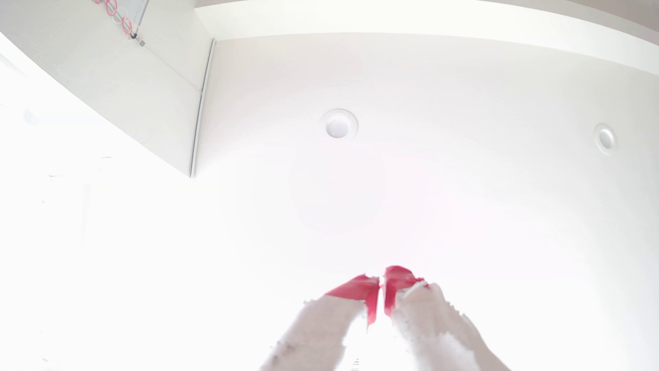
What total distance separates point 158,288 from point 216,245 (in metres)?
0.184

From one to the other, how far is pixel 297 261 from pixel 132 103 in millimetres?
445

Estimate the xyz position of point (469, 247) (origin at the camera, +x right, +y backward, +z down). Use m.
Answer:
(0.243, -0.802, 0.106)

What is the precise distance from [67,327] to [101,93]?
733 mm

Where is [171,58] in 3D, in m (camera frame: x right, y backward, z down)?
(-0.342, -0.726, -0.266)

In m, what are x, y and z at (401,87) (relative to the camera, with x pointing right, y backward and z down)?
(0.118, -0.873, -0.228)

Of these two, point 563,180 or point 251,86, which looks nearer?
point 563,180

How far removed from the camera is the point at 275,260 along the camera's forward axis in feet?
2.741

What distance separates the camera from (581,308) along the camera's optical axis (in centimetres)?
75.1

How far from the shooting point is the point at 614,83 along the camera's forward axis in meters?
0.834

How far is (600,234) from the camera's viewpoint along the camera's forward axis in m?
0.776

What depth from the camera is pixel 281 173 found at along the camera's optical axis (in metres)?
0.862

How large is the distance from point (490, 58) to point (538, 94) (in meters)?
0.138

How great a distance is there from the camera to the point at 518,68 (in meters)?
0.860

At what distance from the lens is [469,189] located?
2.694ft

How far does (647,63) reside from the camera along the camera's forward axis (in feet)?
2.638

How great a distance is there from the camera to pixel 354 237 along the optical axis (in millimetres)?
828

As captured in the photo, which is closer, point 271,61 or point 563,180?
point 563,180

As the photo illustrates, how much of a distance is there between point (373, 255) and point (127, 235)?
572 mm

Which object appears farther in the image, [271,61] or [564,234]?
[271,61]

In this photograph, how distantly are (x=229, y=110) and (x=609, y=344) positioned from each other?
1.031m
